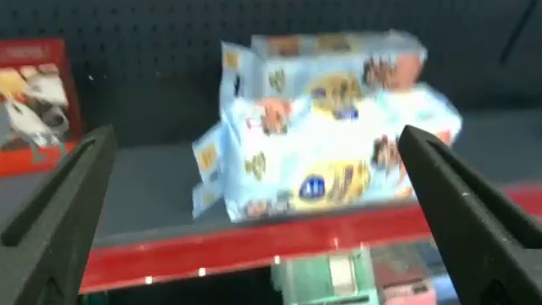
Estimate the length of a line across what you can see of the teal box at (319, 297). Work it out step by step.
Physical size ≈ 17.8 cm
Opposite edges: (283, 303), (376, 288)
Size in pixels = sqrt((376 - 283)^2 + (303 - 288)^2) = 94 px
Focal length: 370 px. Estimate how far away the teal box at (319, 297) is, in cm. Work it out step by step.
Depth = focal length * physical size / size in pixels = 370 * 17.8 / 94 = 70.1 cm
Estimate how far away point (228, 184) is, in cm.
33.8
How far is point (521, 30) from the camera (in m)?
0.66
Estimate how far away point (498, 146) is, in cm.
44.9
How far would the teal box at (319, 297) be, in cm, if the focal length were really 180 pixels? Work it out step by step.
Depth = focal length * physical size / size in pixels = 180 * 17.8 / 94 = 34.1 cm
